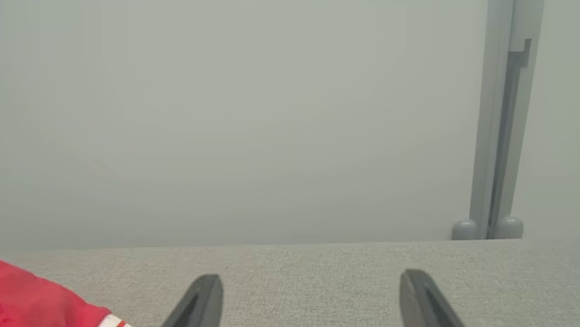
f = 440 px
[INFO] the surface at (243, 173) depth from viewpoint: 690 millimetres.
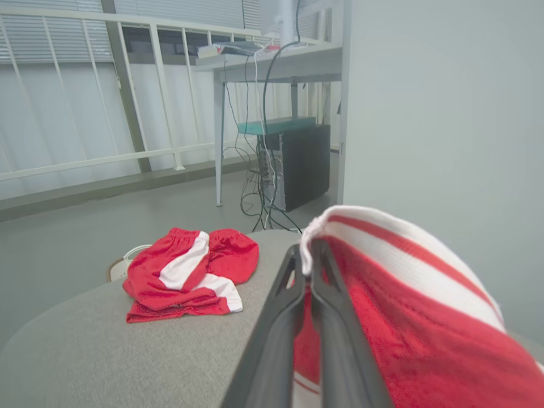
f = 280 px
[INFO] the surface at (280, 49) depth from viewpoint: 809 millimetres.
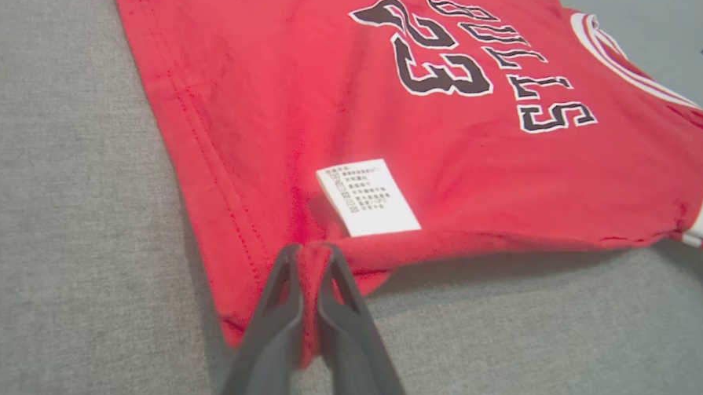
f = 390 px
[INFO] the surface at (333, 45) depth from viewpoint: 215 millimetres.
